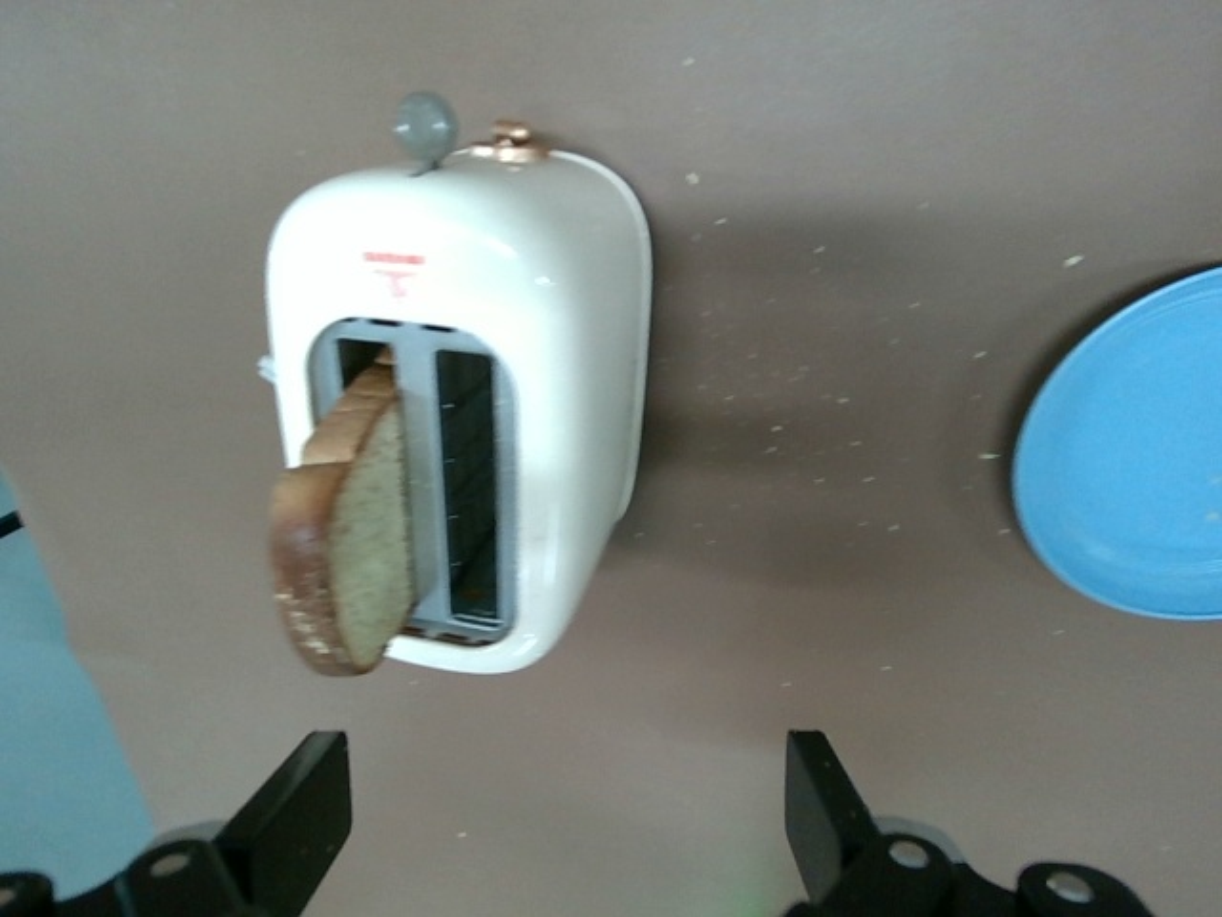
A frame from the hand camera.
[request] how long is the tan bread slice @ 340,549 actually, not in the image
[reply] It's 9.9 centimeters long.
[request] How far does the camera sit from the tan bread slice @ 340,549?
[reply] Maybe 25.9 centimeters.
